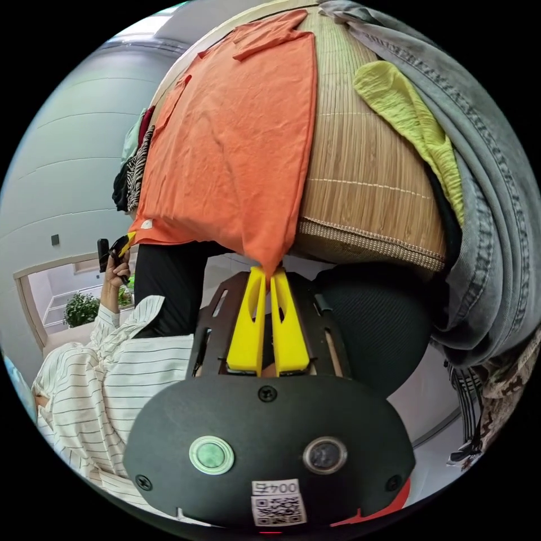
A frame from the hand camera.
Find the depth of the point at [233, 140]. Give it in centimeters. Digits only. 14.5
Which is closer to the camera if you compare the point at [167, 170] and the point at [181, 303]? point at [167, 170]
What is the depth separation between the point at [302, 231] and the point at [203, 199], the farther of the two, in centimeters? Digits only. 6.5
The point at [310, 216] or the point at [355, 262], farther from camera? point at [355, 262]
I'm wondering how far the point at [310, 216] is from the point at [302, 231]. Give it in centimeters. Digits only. 1.4
